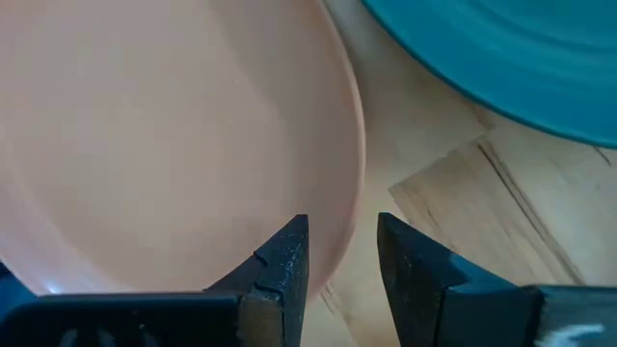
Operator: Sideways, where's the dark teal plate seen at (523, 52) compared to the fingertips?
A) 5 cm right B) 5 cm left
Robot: A
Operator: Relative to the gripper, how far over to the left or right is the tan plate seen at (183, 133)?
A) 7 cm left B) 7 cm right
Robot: A
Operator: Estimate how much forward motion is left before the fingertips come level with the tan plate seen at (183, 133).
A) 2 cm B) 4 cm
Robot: B
